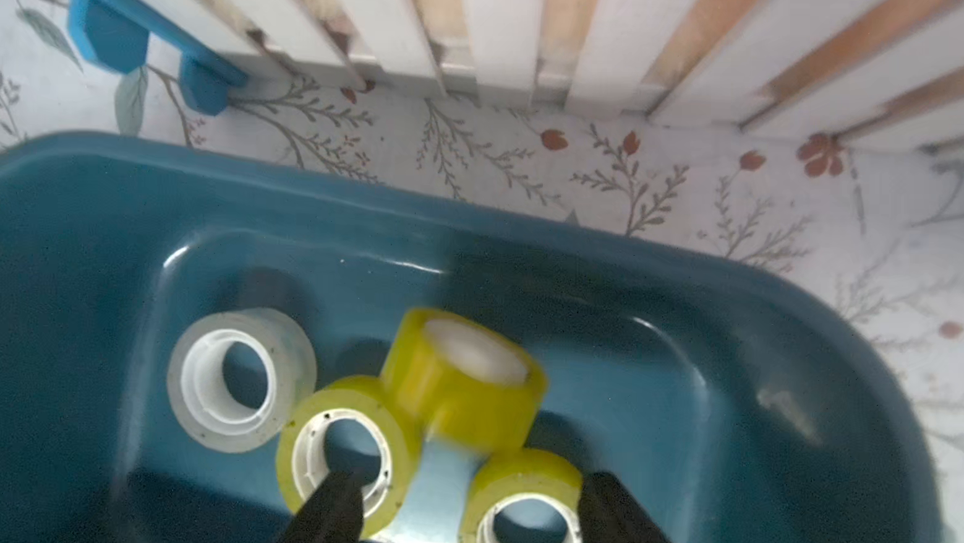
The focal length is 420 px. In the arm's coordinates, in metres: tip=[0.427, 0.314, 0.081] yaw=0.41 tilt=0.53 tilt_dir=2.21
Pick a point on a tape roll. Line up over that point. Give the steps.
Tape roll: at (232, 427)
Where the gripper would land: (485, 437)
Gap right in the picture: about -0.091 m
Gap up in the picture: about -0.003 m
Picture right, in the arm's axes = (cos(yaw), sin(yaw)) = (cos(0.41), sin(0.41)) = (0.917, 0.399)
Picture up, in the arm's axes = (-sin(yaw), cos(yaw)) = (-0.399, 0.917)
Move = gap right * picture right + gap up * picture up = -0.091 * (0.917, 0.399) + (-0.003) * (-0.399, 0.917) = (-0.082, -0.039) m
Goal = tip + move = (0.427, 0.314) + (-0.082, -0.039) = (0.345, 0.275) m
Distance to move = sqrt((-0.082)^2 + (-0.039)^2) = 0.091 m
Already lined up (within 0.02 m)? 0.091 >= 0.02, so no
